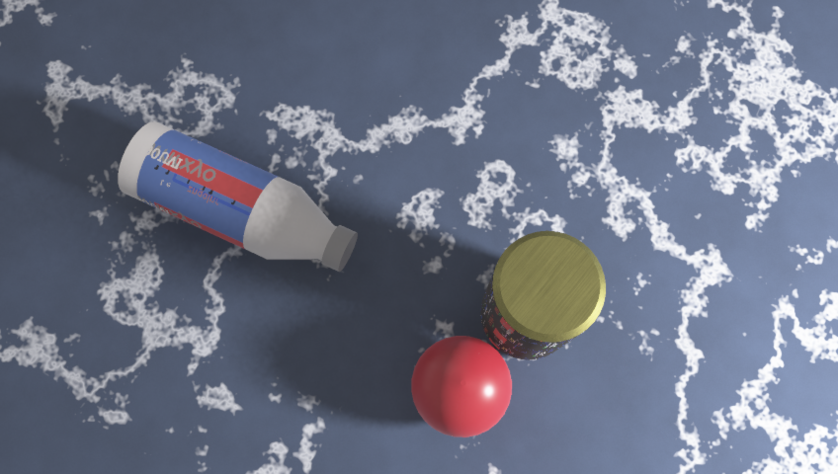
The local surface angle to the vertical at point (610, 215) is 90 degrees.
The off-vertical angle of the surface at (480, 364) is 60 degrees.
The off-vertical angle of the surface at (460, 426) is 36 degrees.
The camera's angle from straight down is 13 degrees.
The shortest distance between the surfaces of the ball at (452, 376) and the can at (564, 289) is 0.6 cm.
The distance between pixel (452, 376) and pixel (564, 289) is 9.7 cm.
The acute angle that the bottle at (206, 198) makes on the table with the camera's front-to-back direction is 63 degrees.
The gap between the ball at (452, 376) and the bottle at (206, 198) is 8.2 cm.
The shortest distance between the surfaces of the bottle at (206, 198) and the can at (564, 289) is 9.8 cm.
